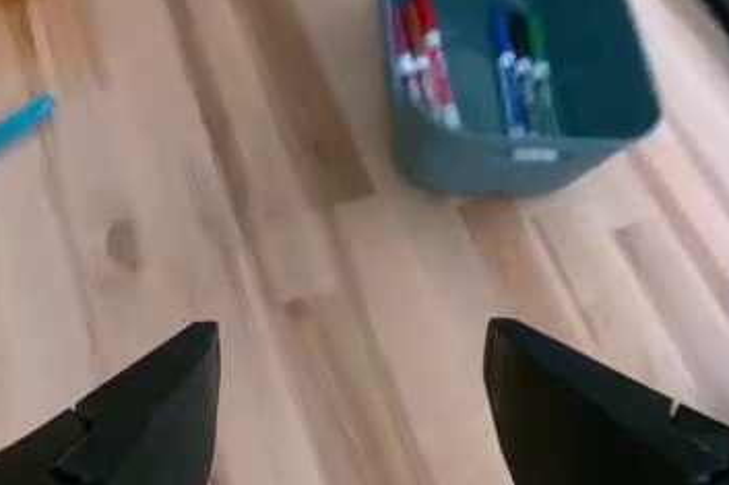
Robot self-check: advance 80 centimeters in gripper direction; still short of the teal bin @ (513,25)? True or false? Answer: False
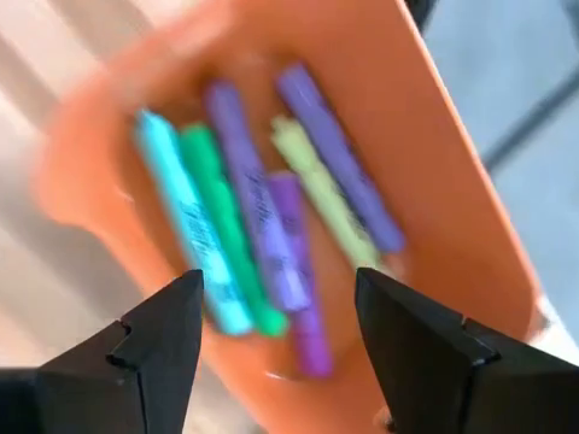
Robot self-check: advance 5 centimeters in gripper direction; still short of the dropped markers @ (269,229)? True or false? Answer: True
